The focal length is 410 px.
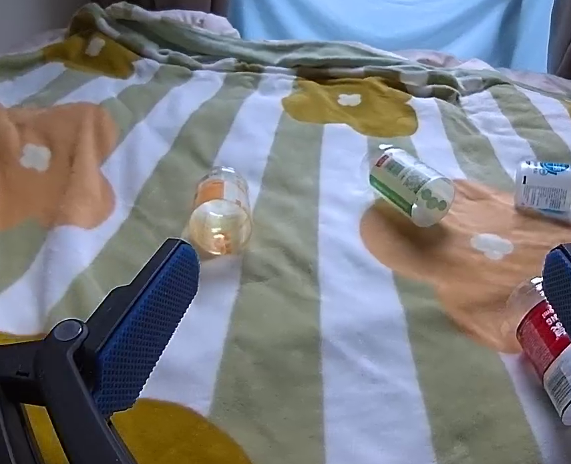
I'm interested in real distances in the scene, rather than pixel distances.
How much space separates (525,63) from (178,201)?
1.270 metres

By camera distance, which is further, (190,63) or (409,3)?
(409,3)

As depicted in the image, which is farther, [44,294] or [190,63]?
[190,63]

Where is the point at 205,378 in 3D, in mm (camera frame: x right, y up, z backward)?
(-59, -105, -274)

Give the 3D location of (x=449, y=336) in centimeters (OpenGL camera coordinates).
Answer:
(12.7, -9.1, -31.1)

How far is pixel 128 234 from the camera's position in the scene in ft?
1.331

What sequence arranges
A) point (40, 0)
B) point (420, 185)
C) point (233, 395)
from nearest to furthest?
1. point (233, 395)
2. point (420, 185)
3. point (40, 0)

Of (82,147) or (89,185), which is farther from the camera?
(82,147)

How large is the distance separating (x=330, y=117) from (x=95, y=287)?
1.546ft

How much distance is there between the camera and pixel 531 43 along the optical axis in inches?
43.02

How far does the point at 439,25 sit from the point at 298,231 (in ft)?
3.454

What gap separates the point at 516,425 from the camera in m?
0.235

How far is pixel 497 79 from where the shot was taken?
761 mm

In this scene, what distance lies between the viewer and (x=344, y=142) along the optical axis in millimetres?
592

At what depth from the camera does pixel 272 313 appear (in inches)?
13.15

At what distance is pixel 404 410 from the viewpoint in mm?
257

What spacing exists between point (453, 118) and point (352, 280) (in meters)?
0.448

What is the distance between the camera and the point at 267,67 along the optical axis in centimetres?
79.1

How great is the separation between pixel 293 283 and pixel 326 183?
0.602 feet

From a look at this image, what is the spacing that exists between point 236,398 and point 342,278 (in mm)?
156

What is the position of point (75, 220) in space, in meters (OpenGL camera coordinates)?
(-0.213, -0.001, -0.379)

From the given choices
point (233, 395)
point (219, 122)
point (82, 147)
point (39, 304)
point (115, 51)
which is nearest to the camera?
point (233, 395)

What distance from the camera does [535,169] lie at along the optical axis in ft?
1.413
